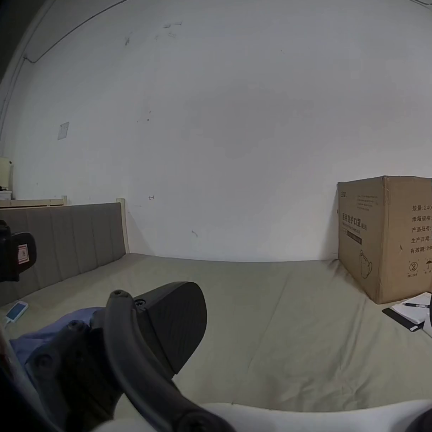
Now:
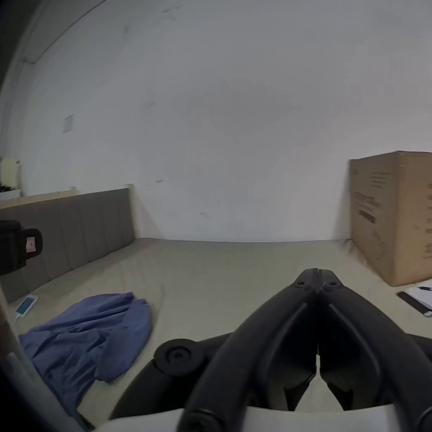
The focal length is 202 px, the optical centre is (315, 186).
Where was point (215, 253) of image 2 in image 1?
[204, 271]
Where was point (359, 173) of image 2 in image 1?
[347, 196]
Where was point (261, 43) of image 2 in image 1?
[254, 65]
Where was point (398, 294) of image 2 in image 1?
[383, 311]
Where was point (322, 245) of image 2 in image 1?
[310, 265]
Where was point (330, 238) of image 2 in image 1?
[318, 258]
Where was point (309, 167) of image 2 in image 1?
[297, 189]
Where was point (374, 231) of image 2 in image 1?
[360, 251]
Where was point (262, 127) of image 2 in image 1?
[253, 148]
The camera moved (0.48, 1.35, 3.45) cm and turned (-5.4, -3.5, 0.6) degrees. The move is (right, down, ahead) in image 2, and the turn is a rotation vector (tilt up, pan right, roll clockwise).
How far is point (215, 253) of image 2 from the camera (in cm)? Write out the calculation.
In image 1: (204, 271)
Lens distortion: too large to triangulate
Depth by eye ≈ 95.2 cm
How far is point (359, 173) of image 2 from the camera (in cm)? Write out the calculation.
In image 1: (347, 196)
Lens distortion: small
With the camera's turn undone = (347, 196) rotated by (5.4, 3.5, -0.6) degrees = (360, 177)
Disparity in y = 177 - 173 = 4 px, too small to triangulate
Depth by eye ≈ 106.5 cm
